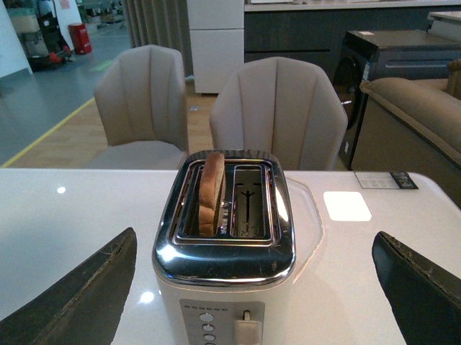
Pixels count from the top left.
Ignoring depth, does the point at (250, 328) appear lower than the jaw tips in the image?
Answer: Yes.
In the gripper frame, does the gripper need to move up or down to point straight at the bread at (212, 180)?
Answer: It's down.
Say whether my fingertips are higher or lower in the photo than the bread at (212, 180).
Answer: The fingertips are lower in the photo.
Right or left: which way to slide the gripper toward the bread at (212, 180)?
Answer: For the bread at (212, 180), it's left.
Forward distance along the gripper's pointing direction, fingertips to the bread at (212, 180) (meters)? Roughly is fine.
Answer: Something like 0.22m.
